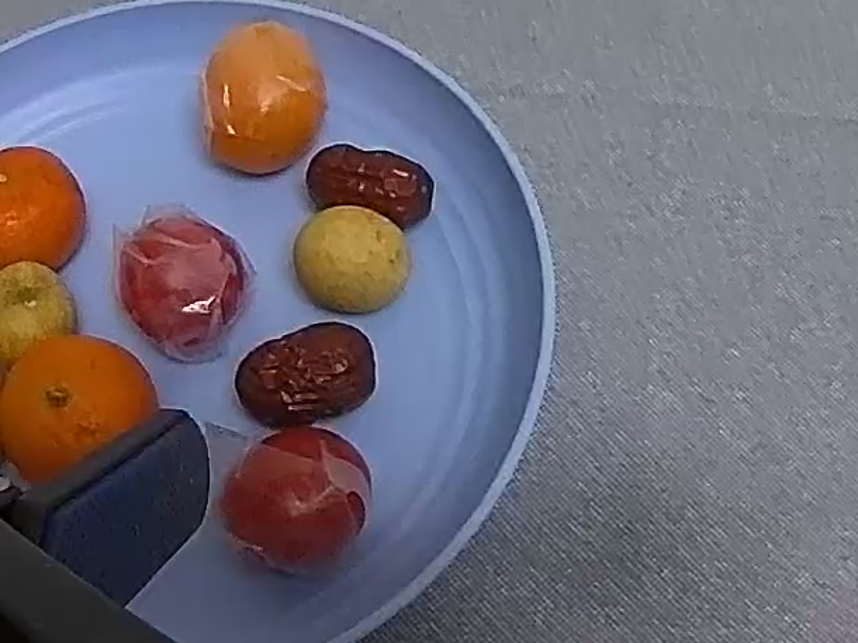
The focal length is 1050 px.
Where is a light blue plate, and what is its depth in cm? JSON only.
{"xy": [103, 90], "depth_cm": 28.7}
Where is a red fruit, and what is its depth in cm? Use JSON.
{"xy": [297, 497], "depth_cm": 20.2}
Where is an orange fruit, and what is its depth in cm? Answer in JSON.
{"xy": [16, 210], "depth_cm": 24.0}
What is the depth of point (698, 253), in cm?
27.6
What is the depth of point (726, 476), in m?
0.237
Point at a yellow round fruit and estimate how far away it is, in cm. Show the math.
Location: (352, 260)
Endpoints: (294, 259), (410, 259)
Size in pixels = 410 - 294 = 116 px
True size ≈ 2.8 cm
Depth = focal length * true size / size in pixels = 1050 * 2.8 / 116 = 25.3 cm
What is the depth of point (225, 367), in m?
0.244
